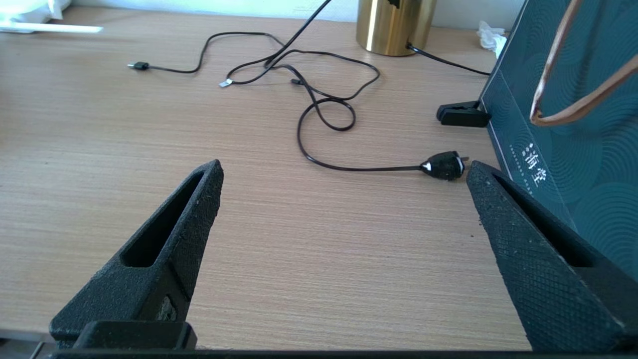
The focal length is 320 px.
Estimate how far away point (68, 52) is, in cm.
49.7
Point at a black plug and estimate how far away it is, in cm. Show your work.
Pixel: (444, 166)
Endpoints: (423, 171), (462, 162)
Apparent span = √((462 - 423)² + (171 - 162)²) = 40 px
Physical span ≈ 4.2 cm
Depth = focal length · physical span / apparent span = 320 · 4.2 / 40 = 33.6 cm
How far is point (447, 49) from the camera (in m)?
0.511
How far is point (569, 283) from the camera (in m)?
0.072
